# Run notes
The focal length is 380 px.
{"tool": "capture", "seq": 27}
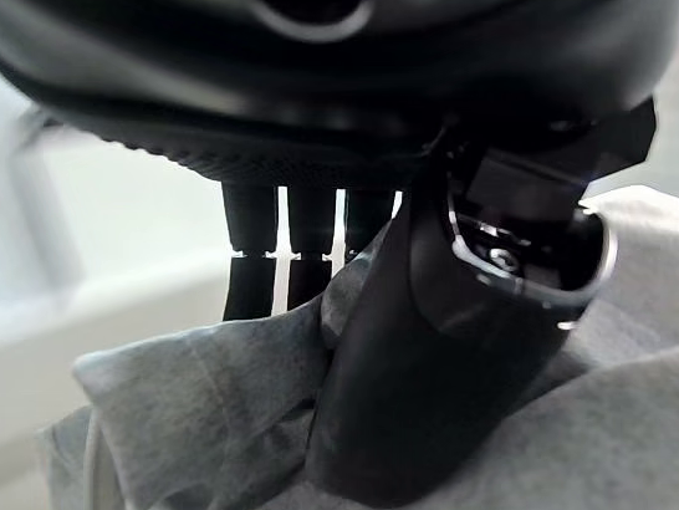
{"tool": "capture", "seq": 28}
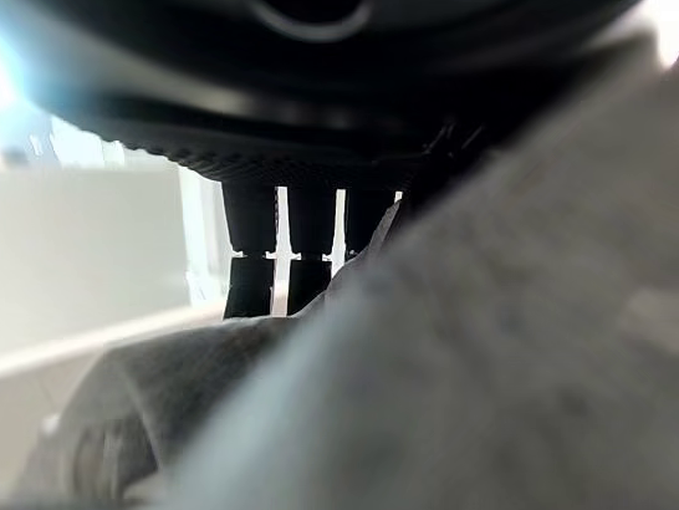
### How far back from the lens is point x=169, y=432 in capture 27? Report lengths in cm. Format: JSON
{"value_cm": 8.5}

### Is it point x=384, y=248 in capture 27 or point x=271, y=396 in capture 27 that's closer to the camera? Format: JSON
{"value": "point x=384, y=248 in capture 27"}

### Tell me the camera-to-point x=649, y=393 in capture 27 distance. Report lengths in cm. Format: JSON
{"value_cm": 7.9}

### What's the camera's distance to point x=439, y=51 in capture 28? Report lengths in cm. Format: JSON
{"value_cm": 5.1}

